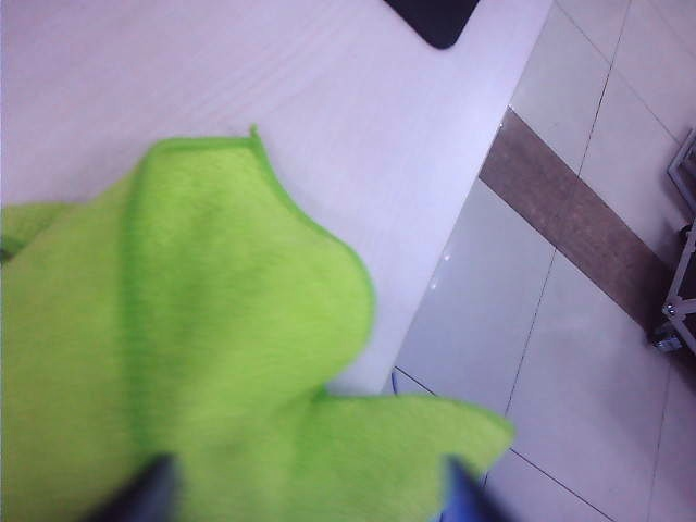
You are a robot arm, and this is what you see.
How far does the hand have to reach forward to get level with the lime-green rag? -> Around 0.074 meters.
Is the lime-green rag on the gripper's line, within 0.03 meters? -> No.
